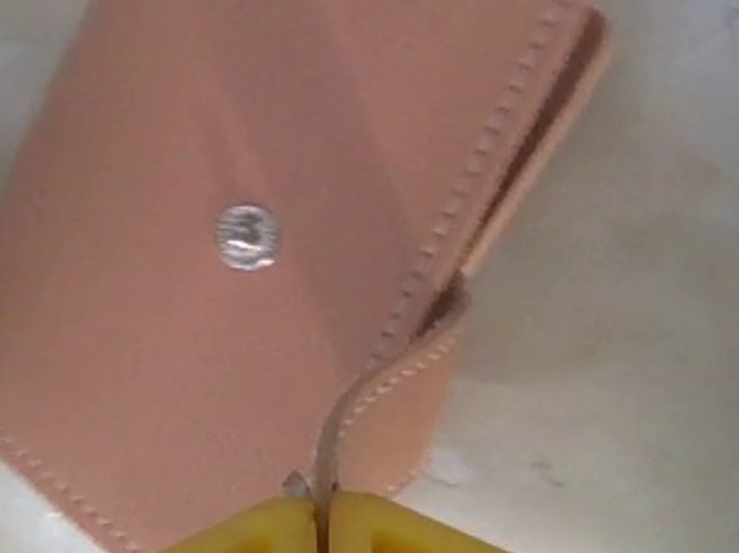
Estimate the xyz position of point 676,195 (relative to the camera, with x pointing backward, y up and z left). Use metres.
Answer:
(-0.142, 0.012, -0.044)

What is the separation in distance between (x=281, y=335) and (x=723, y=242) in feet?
0.211

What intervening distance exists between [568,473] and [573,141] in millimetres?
49

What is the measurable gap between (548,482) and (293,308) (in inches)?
1.91

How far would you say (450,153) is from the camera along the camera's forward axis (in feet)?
0.404

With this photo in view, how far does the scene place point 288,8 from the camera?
0.130 meters

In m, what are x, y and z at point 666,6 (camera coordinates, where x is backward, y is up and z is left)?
(-0.141, 0.040, -0.043)

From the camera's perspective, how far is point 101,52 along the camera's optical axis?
143 mm

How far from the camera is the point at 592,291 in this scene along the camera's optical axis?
0.146m

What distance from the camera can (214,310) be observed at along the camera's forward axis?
136mm

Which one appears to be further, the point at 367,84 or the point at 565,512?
the point at 565,512

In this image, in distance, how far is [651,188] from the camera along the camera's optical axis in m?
0.143

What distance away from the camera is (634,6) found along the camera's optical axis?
0.142 m

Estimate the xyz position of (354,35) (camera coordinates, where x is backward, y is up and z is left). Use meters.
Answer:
(-0.127, 0.032, 0.002)

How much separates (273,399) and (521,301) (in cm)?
4.1

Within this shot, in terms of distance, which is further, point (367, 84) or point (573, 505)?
point (573, 505)

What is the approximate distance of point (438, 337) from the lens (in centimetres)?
12.7

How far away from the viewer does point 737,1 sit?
138 mm

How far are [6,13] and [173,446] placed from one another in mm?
87
